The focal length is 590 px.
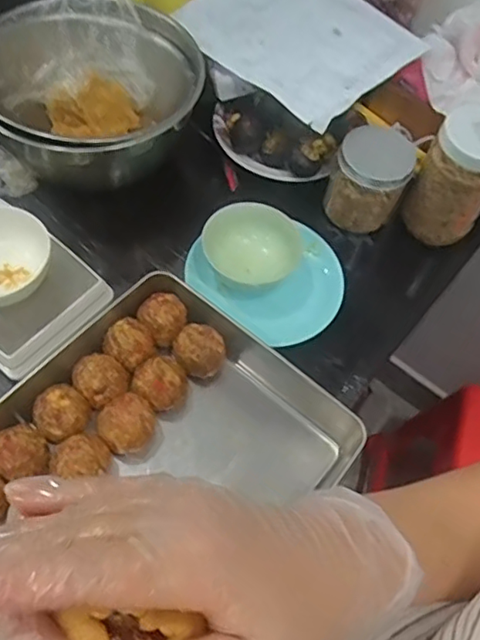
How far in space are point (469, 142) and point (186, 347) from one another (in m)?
0.372

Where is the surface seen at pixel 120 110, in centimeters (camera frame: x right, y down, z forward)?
(-16.1, -28.0, 78.3)

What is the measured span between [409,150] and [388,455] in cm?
72.1

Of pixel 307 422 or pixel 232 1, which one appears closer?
pixel 307 422

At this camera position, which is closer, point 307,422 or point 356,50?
point 307,422

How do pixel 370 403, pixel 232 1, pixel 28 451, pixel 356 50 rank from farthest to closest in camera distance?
1. pixel 370 403
2. pixel 232 1
3. pixel 356 50
4. pixel 28 451

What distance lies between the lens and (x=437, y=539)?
276 mm

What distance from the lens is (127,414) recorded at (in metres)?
0.565

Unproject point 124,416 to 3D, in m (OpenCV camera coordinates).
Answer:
(-0.112, 0.094, 0.563)

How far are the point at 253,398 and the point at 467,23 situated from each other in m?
0.526

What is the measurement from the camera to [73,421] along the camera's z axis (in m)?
0.561

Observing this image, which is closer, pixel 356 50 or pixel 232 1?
pixel 356 50

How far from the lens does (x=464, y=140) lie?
0.645 m

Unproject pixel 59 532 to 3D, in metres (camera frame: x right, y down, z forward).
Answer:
(-0.067, 0.078, 0.211)

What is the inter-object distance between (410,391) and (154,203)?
0.884 meters

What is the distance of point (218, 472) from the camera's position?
1.942 ft

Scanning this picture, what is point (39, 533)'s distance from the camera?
21.4cm

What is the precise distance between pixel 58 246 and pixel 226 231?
0.622 feet

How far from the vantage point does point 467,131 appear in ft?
2.138

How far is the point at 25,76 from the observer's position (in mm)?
761

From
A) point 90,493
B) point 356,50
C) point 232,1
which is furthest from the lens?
point 232,1

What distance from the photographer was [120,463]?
1.926 ft

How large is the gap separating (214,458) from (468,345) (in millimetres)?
784
